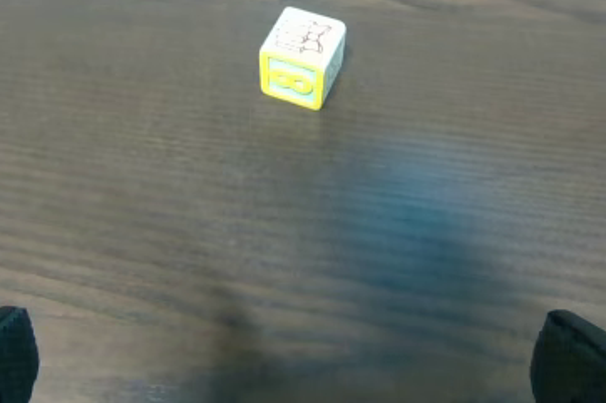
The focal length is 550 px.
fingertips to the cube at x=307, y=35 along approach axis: 17 cm.
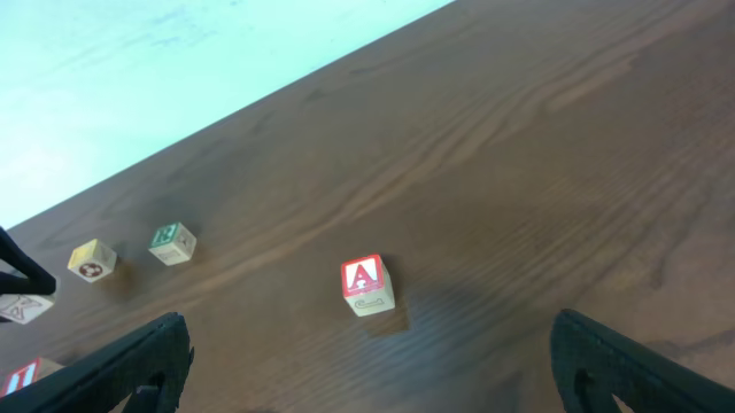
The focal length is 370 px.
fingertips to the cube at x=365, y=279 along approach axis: 14 cm.
